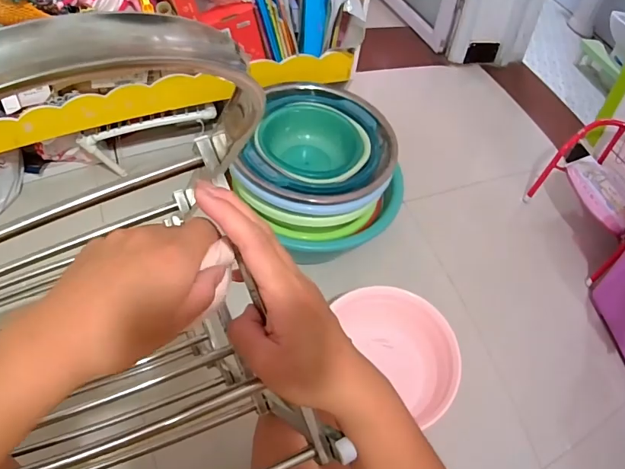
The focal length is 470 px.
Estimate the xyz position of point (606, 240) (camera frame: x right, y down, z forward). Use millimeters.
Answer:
(984, 9, 1321)

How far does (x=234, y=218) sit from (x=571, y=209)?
1.637 metres

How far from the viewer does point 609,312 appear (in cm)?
121.4

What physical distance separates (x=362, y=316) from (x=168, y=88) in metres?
0.723

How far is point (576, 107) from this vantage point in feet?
7.246

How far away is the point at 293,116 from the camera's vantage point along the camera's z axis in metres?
1.074

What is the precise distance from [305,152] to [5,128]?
0.720m

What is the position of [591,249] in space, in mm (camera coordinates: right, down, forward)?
(952, 39, 1372)

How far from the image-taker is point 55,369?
193 mm

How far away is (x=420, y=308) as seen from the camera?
39.75 inches

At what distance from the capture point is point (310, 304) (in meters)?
0.272

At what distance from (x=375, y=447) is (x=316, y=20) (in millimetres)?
1065

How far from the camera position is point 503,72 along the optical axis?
2.077m

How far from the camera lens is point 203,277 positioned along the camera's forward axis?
27.4cm

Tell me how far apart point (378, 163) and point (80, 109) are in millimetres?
689

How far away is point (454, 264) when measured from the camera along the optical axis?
126.3cm

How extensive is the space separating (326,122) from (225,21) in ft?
1.081

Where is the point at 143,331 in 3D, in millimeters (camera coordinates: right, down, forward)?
(-86, 50, 227)
